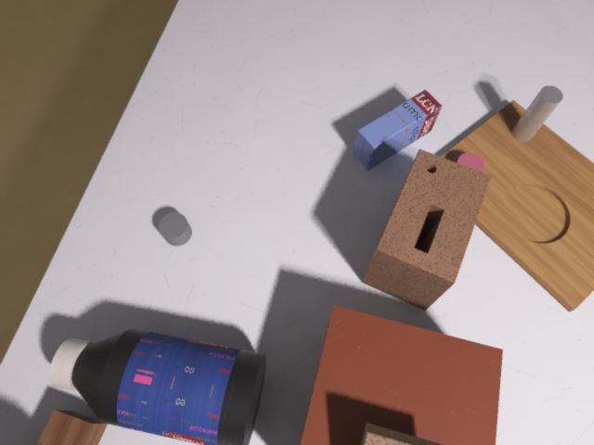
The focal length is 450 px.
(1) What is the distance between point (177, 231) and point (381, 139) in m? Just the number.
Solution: 0.169
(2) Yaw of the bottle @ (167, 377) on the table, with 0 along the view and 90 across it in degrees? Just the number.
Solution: 78
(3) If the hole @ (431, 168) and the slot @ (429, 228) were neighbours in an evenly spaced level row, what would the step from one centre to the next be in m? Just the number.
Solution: 0.043
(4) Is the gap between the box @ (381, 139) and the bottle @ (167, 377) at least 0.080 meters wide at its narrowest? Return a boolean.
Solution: True
